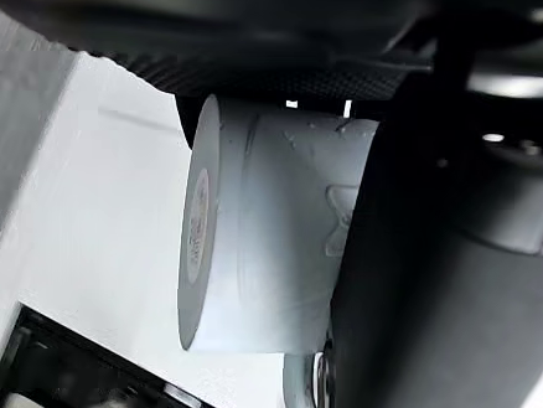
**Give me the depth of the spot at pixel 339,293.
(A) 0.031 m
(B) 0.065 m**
(B) 0.065 m

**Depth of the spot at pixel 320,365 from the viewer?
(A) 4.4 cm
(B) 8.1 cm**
(B) 8.1 cm

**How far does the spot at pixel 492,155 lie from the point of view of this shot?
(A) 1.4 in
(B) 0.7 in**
(A) 1.4 in

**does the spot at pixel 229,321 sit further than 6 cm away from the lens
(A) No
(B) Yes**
(B) Yes

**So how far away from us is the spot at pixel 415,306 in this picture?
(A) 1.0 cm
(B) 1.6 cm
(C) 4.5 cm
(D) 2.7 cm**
(C) 4.5 cm

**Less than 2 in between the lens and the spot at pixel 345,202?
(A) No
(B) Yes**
(A) No

